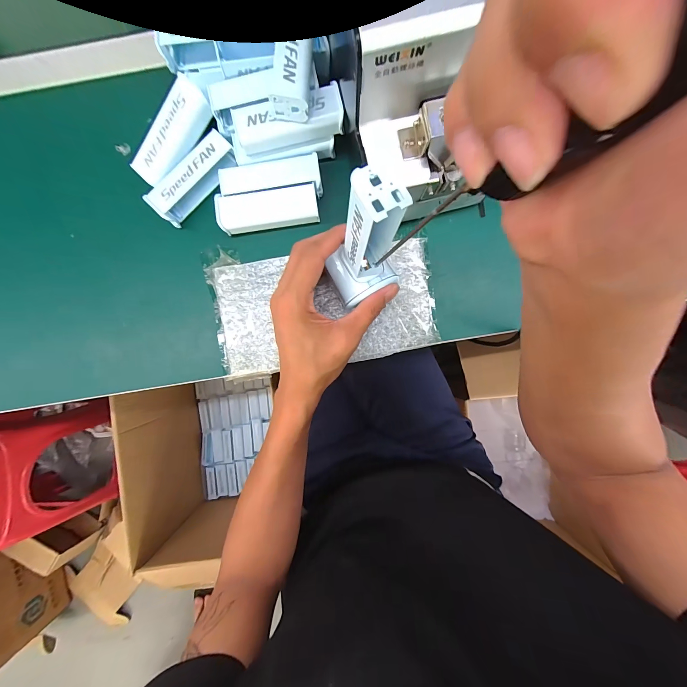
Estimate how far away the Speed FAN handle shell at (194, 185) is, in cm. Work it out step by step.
Edges: (158, 214), (229, 143)
True size: about 10.6 cm
Size in pixels = sqrt((229 - 158)^2 + (214 - 143)^2) = 100 px
Focal length: about 290 px
Depth = focal length * true size / size in pixels = 290 * 10.6 / 100 = 30.7 cm
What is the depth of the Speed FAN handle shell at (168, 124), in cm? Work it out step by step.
Edges: (199, 88), (148, 183)
True size: about 10.6 cm
Size in pixels = sqrt((199 - 148)^2 + (183 - 88)^2) = 108 px
Depth = focal length * true size / size in pixels = 290 * 10.6 / 108 = 28.5 cm
